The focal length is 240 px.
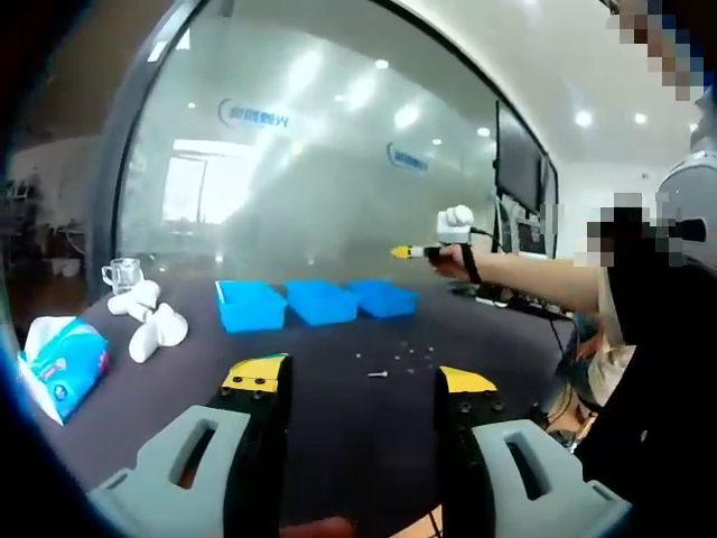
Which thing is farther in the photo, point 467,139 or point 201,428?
point 467,139

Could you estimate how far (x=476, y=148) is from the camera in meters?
1.247

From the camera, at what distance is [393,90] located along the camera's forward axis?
2.792ft

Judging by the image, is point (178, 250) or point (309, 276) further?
point (309, 276)

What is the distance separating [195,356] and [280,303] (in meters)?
0.187

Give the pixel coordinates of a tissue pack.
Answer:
[62, 350]

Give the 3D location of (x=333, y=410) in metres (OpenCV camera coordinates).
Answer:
(-0.034, 0.159, 0.218)

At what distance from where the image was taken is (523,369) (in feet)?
1.006

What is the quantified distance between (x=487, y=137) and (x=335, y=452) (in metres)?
1.788

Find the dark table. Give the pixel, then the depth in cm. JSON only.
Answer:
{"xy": [336, 437], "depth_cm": 17.8}

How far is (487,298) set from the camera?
790 mm

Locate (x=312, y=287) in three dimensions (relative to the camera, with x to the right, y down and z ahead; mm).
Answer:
(-131, 62, 582)

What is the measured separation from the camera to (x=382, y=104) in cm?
83.4

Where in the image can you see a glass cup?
(121, 272)

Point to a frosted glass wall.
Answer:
(314, 191)

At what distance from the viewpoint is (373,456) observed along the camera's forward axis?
157mm

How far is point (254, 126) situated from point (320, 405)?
0.750 metres

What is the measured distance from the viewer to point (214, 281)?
2.023ft

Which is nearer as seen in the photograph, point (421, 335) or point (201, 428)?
point (201, 428)

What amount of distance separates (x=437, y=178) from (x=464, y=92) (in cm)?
74.0

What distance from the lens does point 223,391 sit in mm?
70
